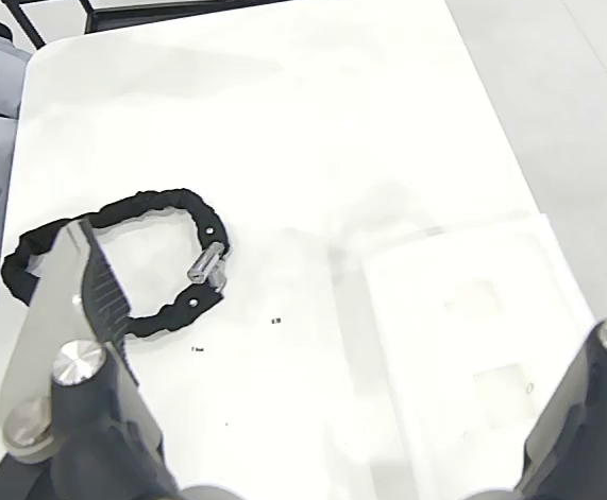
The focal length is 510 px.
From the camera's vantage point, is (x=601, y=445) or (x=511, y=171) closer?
(x=601, y=445)

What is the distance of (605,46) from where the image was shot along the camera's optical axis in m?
1.291

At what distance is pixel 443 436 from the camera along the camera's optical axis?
44.2 cm

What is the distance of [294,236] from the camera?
56.8 cm

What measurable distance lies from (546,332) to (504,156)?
0.699ft

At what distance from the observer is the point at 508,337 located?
18.31 inches

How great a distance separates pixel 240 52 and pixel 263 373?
1.382 feet

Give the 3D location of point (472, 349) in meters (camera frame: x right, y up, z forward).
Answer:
(0.153, -0.093, 0.467)

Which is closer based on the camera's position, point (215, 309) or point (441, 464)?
point (441, 464)

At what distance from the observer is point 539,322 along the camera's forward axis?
464 millimetres

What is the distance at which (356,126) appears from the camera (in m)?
0.613

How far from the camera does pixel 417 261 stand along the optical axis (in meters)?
0.502

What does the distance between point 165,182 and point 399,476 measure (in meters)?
0.401

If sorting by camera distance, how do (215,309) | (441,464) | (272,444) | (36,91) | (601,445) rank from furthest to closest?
(36,91)
(215,309)
(272,444)
(441,464)
(601,445)

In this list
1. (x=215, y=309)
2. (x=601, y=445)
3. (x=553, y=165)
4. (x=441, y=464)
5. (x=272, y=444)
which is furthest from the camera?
(x=553, y=165)

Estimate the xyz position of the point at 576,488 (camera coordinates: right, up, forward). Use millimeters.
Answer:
(36, -32, 66)

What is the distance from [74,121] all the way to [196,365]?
1.168 ft

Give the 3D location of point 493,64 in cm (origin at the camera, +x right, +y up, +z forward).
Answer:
(51.2, 50.9, 130.5)

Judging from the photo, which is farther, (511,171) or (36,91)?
(36,91)

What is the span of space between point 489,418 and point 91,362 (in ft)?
1.382

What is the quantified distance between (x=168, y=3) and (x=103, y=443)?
1.454 m

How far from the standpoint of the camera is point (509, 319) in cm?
47.1

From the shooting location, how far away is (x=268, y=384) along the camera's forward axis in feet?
1.679
